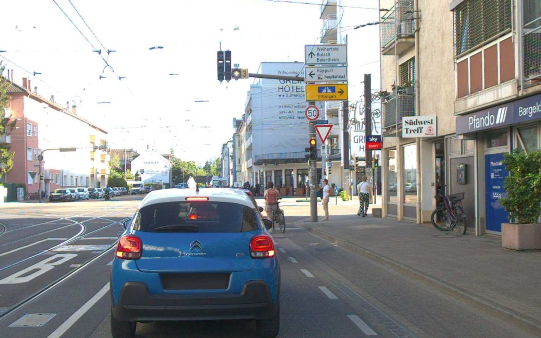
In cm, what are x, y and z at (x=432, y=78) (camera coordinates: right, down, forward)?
(495, -263, 1820)

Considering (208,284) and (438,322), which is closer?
(208,284)

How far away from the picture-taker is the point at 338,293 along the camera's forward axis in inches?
339

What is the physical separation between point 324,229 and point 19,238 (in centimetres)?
927

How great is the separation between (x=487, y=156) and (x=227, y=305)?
36.4 ft

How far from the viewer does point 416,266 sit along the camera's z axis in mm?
10142

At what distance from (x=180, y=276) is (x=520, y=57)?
917 centimetres

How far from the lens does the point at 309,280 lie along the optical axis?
9.56 meters

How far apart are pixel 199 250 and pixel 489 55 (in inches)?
392

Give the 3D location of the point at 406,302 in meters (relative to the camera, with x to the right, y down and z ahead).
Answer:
(1.78, 1.67, 7.70)

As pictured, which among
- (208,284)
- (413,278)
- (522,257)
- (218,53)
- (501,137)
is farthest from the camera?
(218,53)

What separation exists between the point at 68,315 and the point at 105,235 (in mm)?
11278

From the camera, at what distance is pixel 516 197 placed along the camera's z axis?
11617 mm

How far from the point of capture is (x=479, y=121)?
13939 mm

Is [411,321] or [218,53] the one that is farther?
[218,53]

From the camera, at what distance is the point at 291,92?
74617mm

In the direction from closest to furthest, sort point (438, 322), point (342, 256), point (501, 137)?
1. point (438, 322)
2. point (342, 256)
3. point (501, 137)

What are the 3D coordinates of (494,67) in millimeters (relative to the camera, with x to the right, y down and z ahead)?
(4894, -2120, 13046)

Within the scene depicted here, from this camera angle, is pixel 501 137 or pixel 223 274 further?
pixel 501 137

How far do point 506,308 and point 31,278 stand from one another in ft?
23.9

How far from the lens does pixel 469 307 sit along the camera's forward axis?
738 cm

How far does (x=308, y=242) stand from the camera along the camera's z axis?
16.2 m

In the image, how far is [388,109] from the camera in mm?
20767
